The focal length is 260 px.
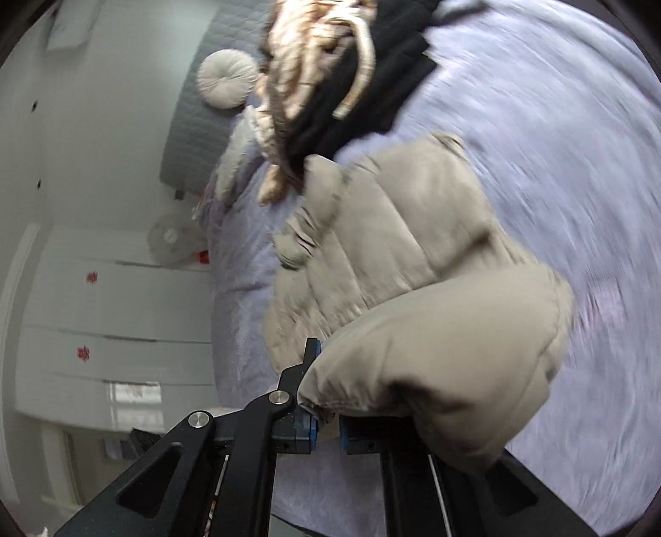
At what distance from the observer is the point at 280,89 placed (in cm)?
42.1

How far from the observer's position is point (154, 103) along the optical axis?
1173mm

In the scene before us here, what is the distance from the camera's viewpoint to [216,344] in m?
1.302

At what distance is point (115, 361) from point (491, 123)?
8.146ft

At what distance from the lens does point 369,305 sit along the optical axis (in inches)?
12.02

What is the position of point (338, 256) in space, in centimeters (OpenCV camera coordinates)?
(1.1, -1.6, 36.3)

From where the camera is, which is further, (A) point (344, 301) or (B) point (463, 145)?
(A) point (344, 301)

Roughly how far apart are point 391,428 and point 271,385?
0.675 meters

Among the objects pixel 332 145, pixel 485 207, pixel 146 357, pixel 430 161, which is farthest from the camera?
pixel 146 357

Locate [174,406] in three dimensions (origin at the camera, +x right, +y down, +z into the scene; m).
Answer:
(-1.262, 1.099, 1.611)

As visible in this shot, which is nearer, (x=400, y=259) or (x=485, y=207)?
(x=485, y=207)

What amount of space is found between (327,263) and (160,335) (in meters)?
2.117

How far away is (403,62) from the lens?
0.302 m

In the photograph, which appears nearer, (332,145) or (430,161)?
(430,161)

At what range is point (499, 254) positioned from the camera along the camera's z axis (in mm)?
201

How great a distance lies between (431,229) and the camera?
0.802 ft

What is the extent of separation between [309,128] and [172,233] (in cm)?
204.9

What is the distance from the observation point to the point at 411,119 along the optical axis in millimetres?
339

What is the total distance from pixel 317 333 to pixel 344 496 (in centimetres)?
31.7

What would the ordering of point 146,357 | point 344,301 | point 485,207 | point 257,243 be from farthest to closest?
point 146,357 > point 257,243 > point 344,301 > point 485,207

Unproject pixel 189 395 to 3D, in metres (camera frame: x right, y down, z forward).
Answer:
(-1.152, 1.025, 1.722)

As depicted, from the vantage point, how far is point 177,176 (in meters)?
1.606

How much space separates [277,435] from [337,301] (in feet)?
0.952
